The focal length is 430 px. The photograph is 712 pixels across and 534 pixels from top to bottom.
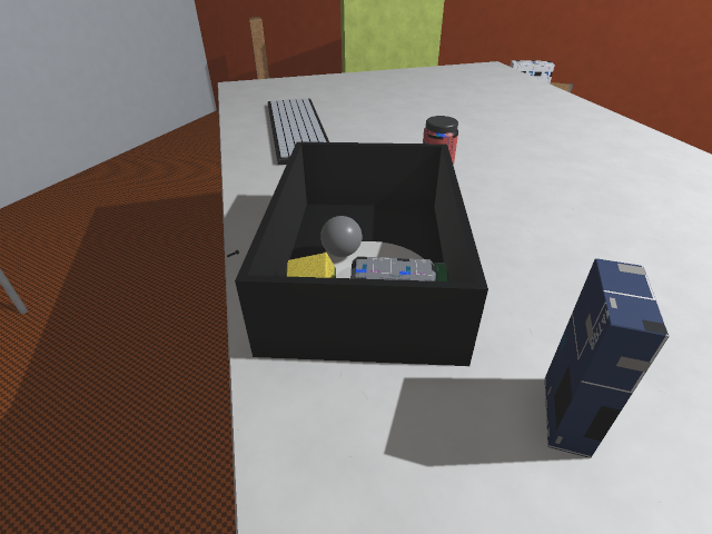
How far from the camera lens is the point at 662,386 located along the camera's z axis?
0.479 metres

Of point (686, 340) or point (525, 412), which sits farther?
point (686, 340)

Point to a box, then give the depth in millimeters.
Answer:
[602, 355], 336 millimeters

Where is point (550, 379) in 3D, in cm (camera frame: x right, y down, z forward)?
(21.0, 12.2, 46.2)

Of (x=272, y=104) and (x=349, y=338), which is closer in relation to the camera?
(x=349, y=338)

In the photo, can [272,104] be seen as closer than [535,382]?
No

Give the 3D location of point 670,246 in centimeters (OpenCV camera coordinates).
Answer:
(51.1, -3.3, 69.3)

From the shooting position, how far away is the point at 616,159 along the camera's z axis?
0.961 metres

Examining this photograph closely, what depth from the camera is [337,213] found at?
2.554 feet

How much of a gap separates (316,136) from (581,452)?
868 mm

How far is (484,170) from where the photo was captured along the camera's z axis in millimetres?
920

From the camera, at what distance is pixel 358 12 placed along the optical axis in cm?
216.4

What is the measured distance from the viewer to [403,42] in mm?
2306

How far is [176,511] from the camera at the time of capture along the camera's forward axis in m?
1.191

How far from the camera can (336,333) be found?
48.2 cm

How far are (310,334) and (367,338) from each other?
2.55 inches

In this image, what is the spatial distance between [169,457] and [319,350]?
1.086m

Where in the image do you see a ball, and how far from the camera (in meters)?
(340, 236), 0.608 meters

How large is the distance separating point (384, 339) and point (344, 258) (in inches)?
7.84

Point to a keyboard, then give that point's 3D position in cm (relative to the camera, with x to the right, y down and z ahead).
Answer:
[294, 126], at (-15.9, -36.2, 109.6)
